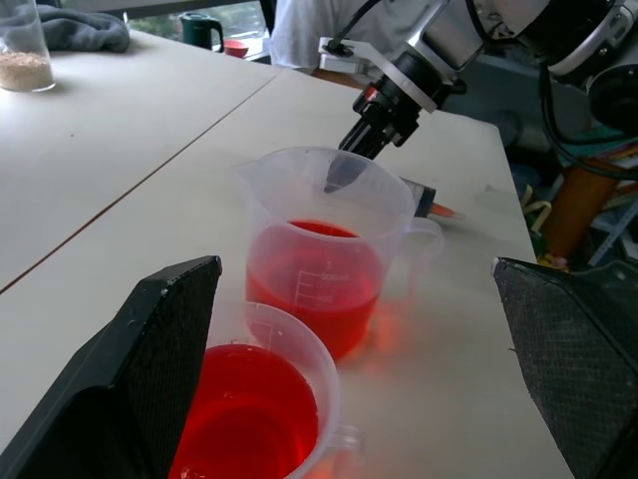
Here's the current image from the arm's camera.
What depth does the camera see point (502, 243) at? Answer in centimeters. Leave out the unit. 38.7
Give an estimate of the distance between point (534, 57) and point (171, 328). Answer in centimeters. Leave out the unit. 34.3
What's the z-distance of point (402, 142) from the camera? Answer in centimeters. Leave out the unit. 34.9
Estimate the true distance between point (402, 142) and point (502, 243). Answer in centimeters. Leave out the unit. 14.6
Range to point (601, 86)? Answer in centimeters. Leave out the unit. 28.5
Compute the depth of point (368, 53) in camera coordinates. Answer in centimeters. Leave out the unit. 33.2
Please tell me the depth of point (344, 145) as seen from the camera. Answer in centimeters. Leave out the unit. 34.4
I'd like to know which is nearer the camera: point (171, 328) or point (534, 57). point (171, 328)
